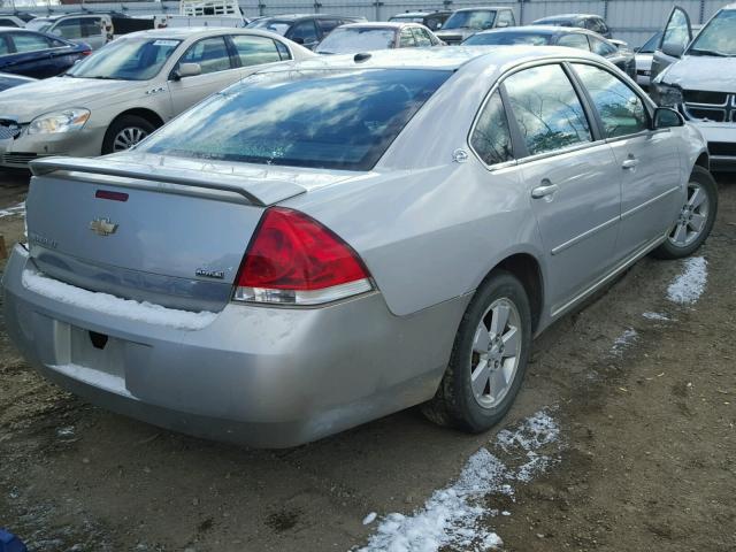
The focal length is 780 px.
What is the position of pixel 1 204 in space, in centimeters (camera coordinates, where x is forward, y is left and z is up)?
(783, 368, 72)

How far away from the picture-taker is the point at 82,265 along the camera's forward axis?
2.85 m

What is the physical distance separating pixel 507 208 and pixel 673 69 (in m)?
5.83

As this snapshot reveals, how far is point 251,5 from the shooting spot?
33.9 meters

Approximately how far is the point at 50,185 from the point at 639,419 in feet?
8.78

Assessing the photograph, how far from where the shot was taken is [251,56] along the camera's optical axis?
9820mm

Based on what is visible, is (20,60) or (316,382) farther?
(20,60)

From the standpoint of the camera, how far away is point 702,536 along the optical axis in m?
2.69

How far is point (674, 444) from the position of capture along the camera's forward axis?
10.7ft

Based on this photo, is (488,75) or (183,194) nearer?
(183,194)

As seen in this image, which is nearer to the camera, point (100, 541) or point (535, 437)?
point (100, 541)

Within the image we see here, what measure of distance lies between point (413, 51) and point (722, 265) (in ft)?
9.71

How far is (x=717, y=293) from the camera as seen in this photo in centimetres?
503

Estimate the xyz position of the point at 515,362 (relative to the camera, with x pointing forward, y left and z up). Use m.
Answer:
(3.48, -0.66, -0.39)

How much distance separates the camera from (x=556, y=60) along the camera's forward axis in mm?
3994

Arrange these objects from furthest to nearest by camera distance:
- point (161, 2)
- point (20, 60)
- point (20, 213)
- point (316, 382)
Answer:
point (161, 2)
point (20, 60)
point (20, 213)
point (316, 382)

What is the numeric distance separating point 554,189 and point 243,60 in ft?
23.1

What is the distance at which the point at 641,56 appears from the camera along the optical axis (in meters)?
15.0

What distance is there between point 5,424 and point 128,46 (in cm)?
681

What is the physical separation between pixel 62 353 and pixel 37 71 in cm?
1117

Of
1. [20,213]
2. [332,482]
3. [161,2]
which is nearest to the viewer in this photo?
[332,482]

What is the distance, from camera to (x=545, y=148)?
12.0ft

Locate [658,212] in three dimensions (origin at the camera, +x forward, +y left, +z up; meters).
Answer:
(4.80, -1.79, 0.39)
